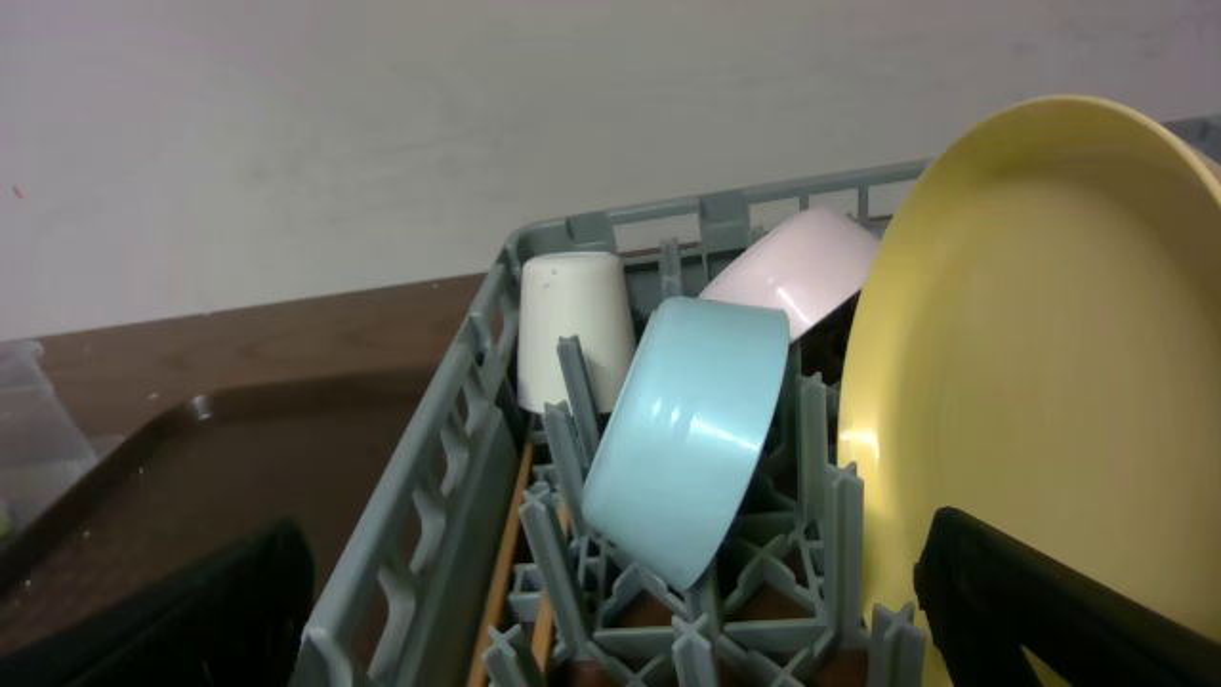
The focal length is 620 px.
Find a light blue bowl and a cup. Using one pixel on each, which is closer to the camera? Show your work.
Light blue bowl: at (676, 458), depth ≈ 20.5 cm
Cup: at (798, 273), depth ≈ 28.8 cm
Compare the depths: 20.5 < 28.8
Answer: light blue bowl
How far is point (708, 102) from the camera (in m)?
0.544
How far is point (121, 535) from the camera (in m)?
0.385
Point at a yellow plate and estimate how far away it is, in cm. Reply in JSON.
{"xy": [1033, 407], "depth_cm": 19.0}
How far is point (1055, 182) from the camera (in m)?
0.178
